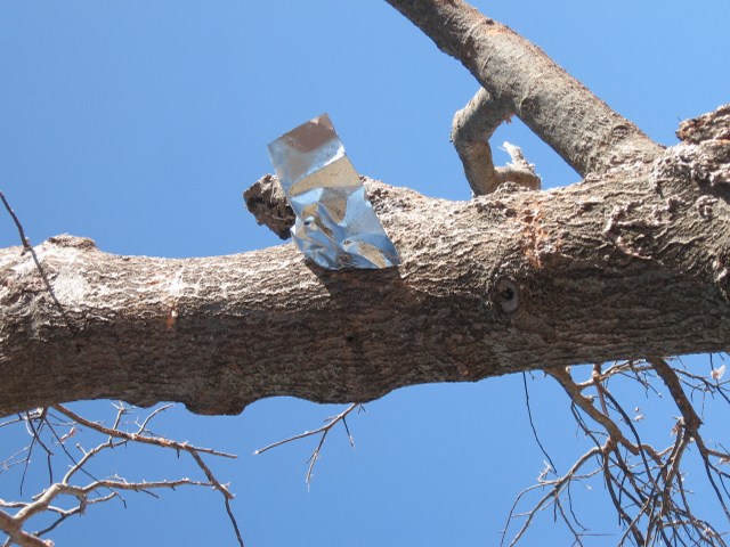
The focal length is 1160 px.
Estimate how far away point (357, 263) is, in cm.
123.9
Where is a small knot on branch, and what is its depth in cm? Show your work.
Location: (270, 205)
Endpoints: (256, 181), (289, 237)
Apparent size = √((289 - 256)² + (237 - 181)²) = 65 px
True size ≈ 8.2 cm
Distance = focal length × true size / apparent size = 1160 × 8.2 / 65 = 146.3 cm
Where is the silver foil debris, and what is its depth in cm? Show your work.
Location: (329, 201)
Endpoints: (292, 129), (364, 268)
Apparent size = √((364 - 292)² + (268 - 129)²) = 157 px
True size ≈ 17.1 cm
Distance = focal length × true size / apparent size = 1160 × 17.1 / 157 = 126.3 cm
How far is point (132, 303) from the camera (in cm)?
127.7
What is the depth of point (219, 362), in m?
1.258
